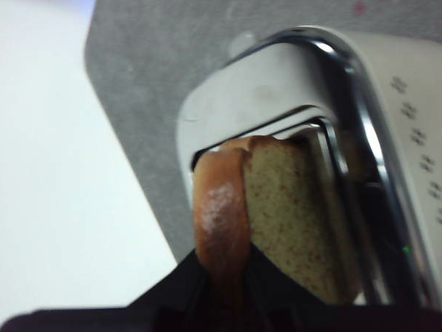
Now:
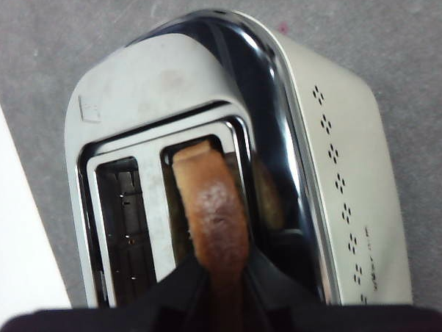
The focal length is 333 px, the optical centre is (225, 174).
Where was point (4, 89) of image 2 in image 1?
[109, 104]
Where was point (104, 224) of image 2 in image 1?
hidden
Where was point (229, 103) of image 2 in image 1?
[314, 106]
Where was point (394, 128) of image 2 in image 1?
out of view
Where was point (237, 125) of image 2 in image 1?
[322, 124]
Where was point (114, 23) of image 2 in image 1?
[194, 30]
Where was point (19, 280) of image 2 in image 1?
[142, 264]
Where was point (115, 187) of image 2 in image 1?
hidden
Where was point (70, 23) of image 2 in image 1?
[156, 37]
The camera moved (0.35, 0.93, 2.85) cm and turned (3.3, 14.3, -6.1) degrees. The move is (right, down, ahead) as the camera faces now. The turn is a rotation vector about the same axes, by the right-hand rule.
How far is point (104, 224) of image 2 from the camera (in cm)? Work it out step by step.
Same point in image 1: hidden, so can't triangulate
Depth by eye ~ 19.5 cm
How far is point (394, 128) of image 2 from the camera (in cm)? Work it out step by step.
Same point in image 1: out of view, so can't triangulate
Depth by eye ~ 25.9 cm
